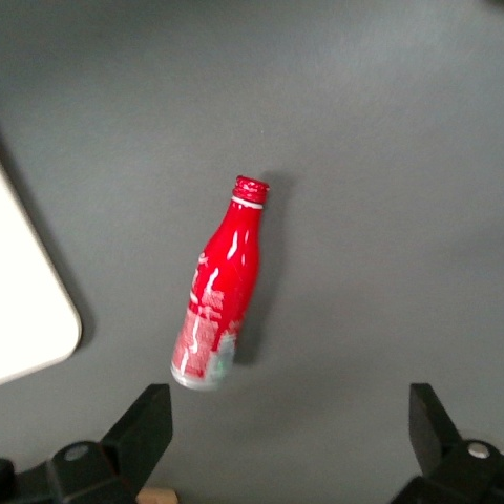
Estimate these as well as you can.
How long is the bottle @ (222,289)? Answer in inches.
Approx. 7.1 inches

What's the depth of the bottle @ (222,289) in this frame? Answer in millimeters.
Approx. 319 millimeters

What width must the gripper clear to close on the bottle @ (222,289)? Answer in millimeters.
Approx. 49 millimeters

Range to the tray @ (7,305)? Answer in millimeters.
Approx. 379 millimeters

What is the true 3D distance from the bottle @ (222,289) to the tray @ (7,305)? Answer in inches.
Approx. 8.9 inches

